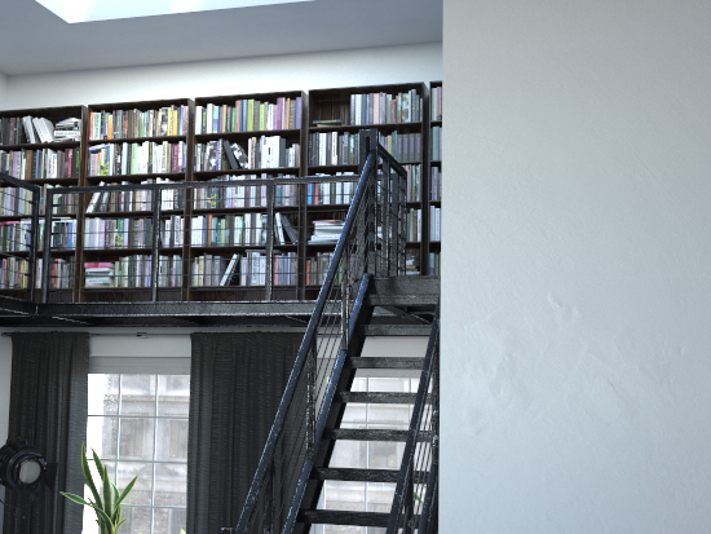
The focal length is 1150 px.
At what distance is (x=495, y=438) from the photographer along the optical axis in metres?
3.44

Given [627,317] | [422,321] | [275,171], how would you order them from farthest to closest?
[275,171], [422,321], [627,317]

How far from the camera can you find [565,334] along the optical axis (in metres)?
3.43

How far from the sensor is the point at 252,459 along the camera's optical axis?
835 cm

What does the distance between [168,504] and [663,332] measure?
6048mm

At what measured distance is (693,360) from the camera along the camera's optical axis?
3333 mm

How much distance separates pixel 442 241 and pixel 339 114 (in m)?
5.18

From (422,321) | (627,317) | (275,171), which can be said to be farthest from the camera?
(275,171)

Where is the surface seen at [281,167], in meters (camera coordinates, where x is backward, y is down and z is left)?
(-8.37, -0.73, 0.55)

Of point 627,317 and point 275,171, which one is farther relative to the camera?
point 275,171

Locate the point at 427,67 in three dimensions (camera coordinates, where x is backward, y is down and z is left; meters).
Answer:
(-8.50, -1.47, -0.52)

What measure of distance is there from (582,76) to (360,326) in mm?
2598

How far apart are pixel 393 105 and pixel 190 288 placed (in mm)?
2007

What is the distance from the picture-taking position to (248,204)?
843 cm

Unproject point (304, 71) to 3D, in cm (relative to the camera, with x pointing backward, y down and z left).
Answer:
(-874, -149, 39)

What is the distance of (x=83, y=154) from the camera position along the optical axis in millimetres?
8846

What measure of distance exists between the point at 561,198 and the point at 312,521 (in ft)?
6.77

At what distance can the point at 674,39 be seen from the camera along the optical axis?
347 centimetres

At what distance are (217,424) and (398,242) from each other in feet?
6.27

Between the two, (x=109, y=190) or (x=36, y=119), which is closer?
(x=109, y=190)

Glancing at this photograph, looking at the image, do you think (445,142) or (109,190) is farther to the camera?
(109,190)

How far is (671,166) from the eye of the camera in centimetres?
342

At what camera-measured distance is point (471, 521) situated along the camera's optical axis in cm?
343
